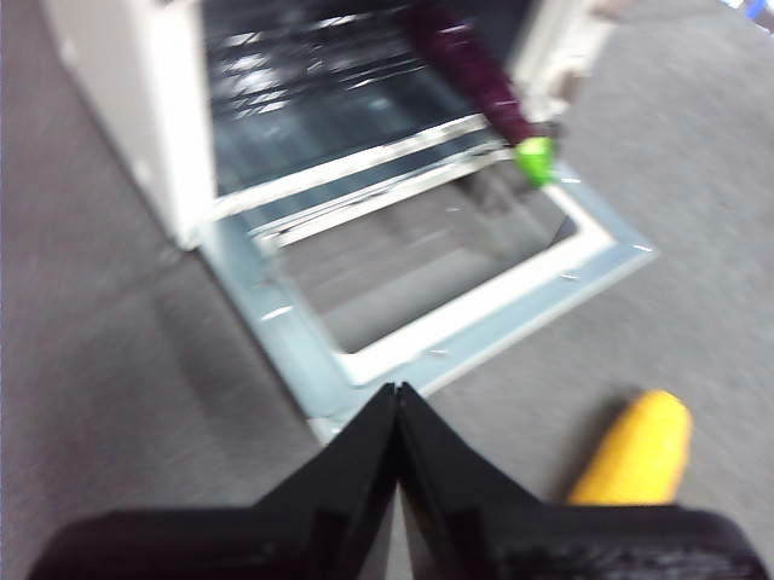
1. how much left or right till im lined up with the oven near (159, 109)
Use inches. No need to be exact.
left: 4 inches
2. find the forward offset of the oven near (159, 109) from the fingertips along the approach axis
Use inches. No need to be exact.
7 inches
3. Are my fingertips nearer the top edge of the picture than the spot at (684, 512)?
yes
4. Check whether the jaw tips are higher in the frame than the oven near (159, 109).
no
